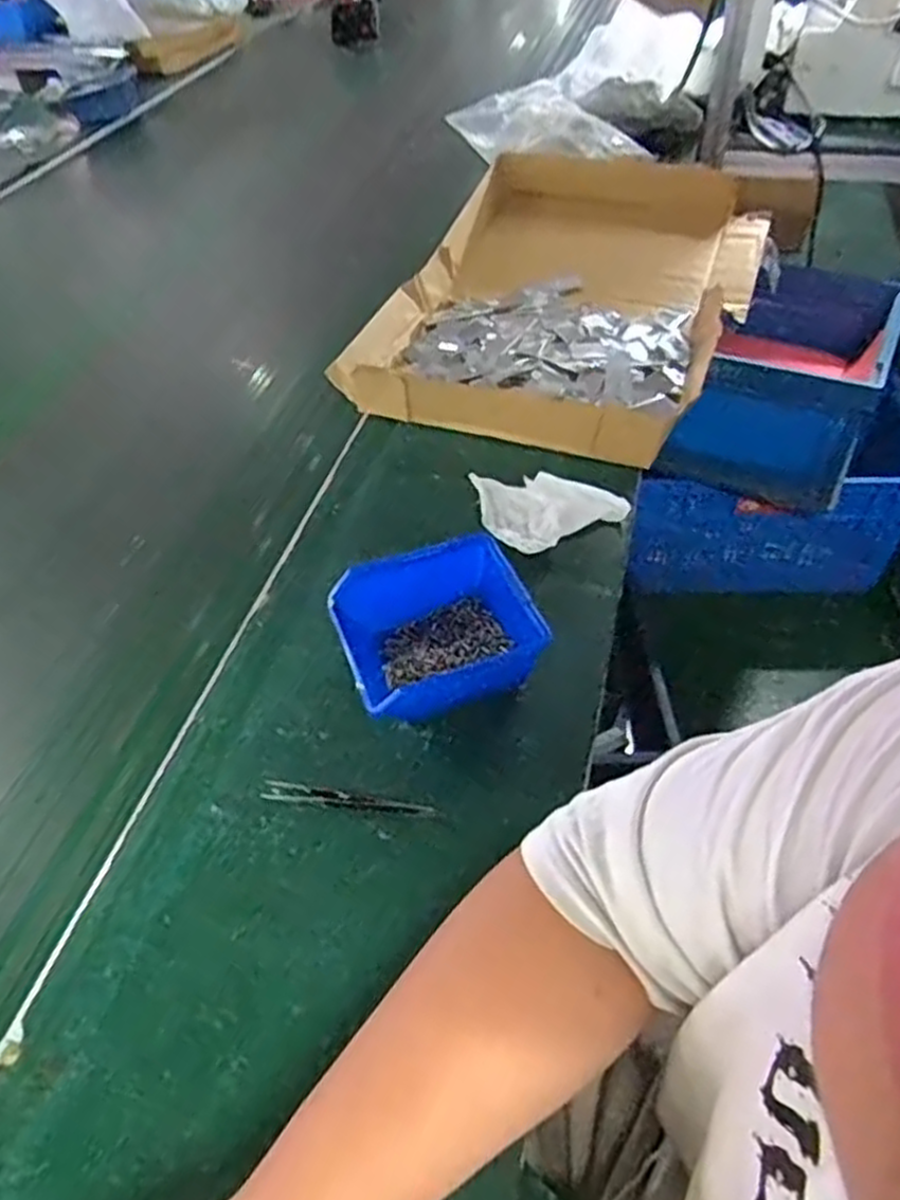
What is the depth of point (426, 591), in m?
0.55
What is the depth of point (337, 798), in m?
0.52
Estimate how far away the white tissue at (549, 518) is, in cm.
71.0
